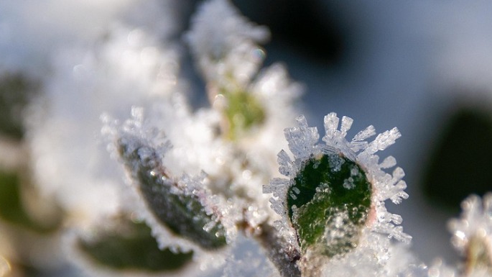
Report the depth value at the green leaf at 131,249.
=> 11.7 cm.
